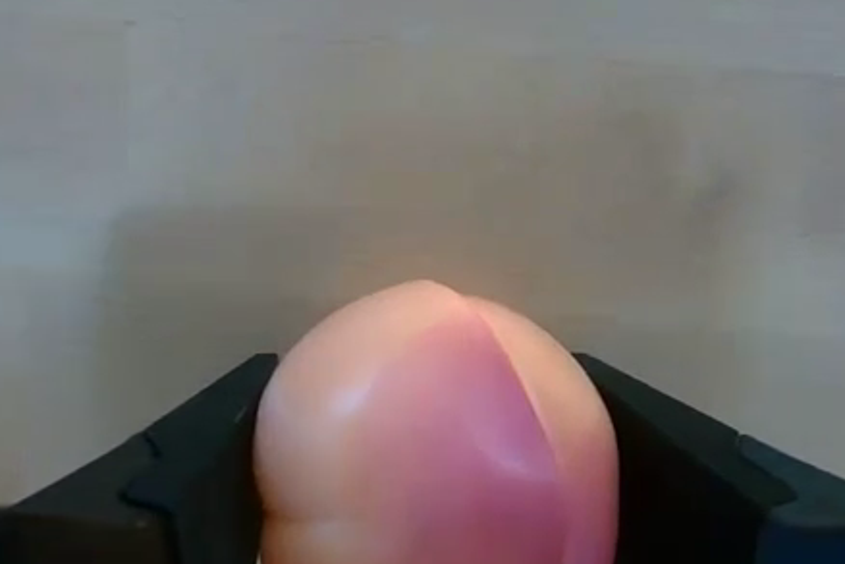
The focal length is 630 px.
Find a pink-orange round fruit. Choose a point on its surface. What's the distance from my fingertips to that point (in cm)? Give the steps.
Where the fingertips would meet: at (433, 387), depth ≈ 11.0 cm
Pink-orange round fruit: at (436, 468), depth ≈ 7.2 cm
Forward = object depth − fingertip depth = 7.2 − 11.0 = -3.8 cm
Right of the fingertips ≈ -0.3 cm
Down from the fingertips ≈ 0.3 cm
Total distance = √(forward² + right² + down²) = √((-3.8)² + (-0.3)² + 0.3²) = 3.8 cm
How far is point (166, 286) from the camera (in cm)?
11.1
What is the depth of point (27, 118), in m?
0.105
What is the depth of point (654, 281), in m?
0.112
